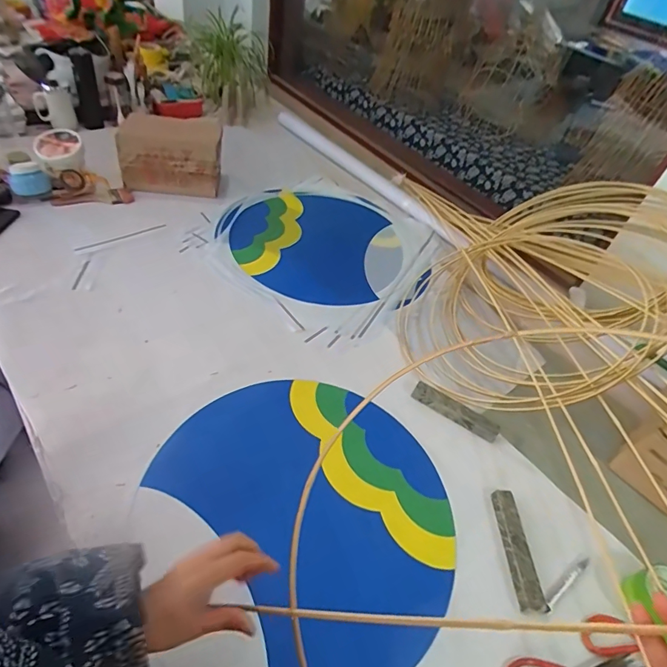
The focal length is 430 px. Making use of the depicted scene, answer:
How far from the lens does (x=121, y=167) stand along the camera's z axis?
1137mm

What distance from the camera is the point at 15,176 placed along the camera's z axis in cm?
105.2

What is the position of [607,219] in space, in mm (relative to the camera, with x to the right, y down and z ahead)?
(778, -325, 1221)

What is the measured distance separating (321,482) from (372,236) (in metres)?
0.834

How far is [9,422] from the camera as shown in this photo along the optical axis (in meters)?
1.054

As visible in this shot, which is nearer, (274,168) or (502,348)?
(502,348)

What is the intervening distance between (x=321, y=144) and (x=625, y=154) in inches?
47.80

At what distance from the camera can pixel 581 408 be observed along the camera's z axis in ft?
3.268

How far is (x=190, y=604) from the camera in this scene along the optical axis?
1.317 ft

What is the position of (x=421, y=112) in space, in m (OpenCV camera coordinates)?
(0.446, -1.124, 2.184)

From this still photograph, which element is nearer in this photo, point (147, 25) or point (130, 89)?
point (130, 89)

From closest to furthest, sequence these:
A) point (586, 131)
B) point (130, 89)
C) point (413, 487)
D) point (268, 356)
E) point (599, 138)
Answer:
point (413, 487) < point (268, 356) < point (130, 89) < point (599, 138) < point (586, 131)

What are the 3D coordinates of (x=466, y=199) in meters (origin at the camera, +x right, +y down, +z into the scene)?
(0.601, -0.607, 1.941)

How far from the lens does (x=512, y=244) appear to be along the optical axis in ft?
3.585

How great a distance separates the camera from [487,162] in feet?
6.252

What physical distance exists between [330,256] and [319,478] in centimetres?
76.3

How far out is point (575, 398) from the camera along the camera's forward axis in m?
0.766

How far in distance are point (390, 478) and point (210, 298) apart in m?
0.554

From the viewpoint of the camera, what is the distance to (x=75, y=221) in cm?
106.4

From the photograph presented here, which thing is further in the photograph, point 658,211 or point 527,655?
point 658,211

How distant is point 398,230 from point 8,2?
1.854 meters

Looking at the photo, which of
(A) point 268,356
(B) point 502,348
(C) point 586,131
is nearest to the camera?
(A) point 268,356

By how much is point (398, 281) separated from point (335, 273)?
23.3 cm
